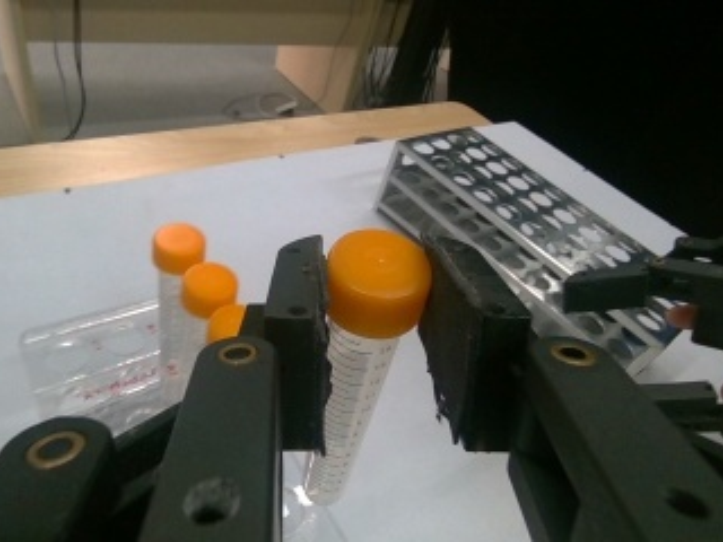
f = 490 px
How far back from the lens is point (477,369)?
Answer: About 3.0 in.
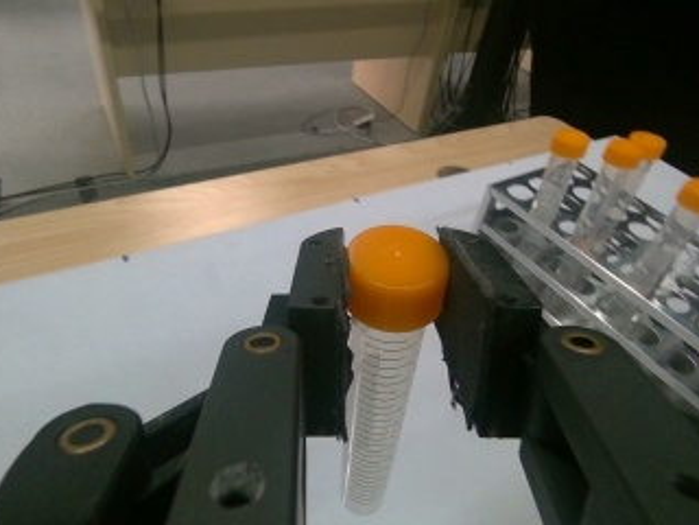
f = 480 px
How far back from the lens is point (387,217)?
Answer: About 16.5 in.
